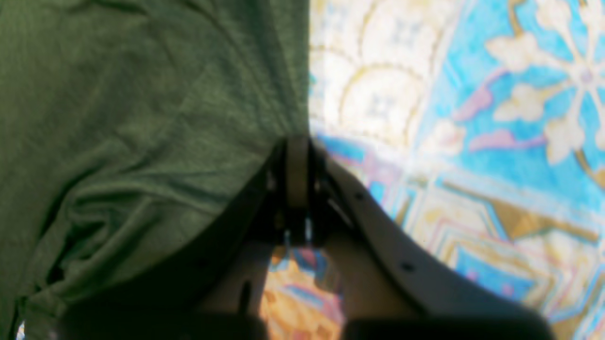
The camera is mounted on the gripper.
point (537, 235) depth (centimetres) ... 9.8
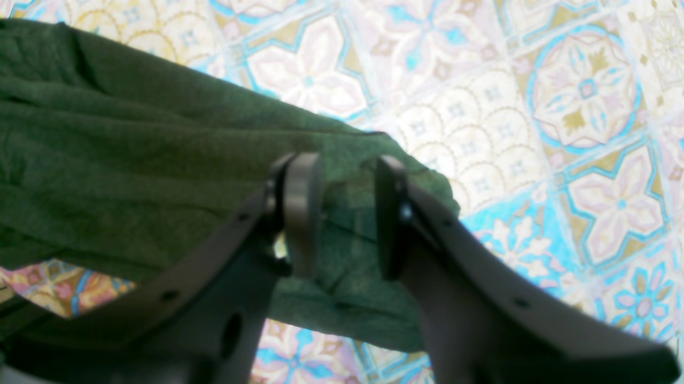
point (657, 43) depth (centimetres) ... 20.8
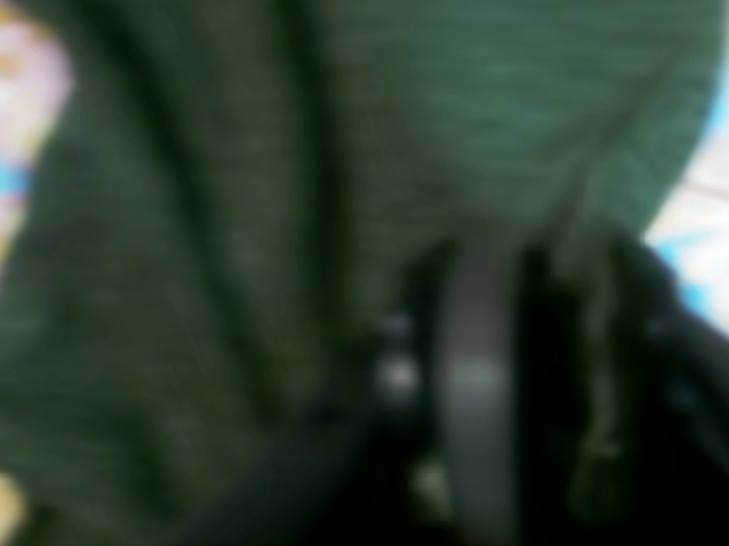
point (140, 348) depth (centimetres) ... 12.1
